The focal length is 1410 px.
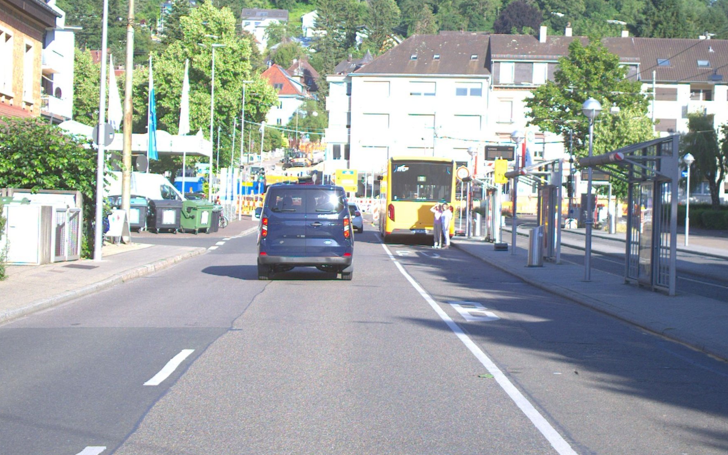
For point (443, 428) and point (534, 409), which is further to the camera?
point (534, 409)

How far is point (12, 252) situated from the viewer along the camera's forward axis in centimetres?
2540

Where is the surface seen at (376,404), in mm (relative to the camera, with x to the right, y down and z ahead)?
(97, 1375, 11060)

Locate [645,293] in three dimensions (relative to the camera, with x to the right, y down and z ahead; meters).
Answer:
(4.99, 1.16, 24.95)

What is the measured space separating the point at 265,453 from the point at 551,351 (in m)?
7.05

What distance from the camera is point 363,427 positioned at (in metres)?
9.83

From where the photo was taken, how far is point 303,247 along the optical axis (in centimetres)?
2811

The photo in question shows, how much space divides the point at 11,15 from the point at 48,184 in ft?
33.3

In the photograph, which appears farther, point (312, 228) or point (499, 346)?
point (312, 228)

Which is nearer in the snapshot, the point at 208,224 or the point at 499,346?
the point at 499,346

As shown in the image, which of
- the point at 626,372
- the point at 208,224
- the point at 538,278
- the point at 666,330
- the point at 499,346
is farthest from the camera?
the point at 208,224

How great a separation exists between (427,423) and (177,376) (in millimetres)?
3294

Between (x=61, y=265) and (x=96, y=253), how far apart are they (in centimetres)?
539

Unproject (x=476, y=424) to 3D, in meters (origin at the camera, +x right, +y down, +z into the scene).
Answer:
(0.80, 1.39, 10.02)

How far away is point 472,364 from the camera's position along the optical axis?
13.9 m

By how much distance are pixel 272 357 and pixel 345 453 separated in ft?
18.7

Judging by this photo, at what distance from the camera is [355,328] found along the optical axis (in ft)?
58.3

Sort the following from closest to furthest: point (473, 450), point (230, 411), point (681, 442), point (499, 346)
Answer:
point (473, 450) → point (681, 442) → point (230, 411) → point (499, 346)

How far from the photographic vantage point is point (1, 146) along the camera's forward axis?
34.3 meters

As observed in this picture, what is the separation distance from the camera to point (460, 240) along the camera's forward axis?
163 ft

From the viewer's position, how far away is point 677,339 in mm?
17553

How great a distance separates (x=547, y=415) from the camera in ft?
34.8

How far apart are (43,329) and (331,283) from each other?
10.9m
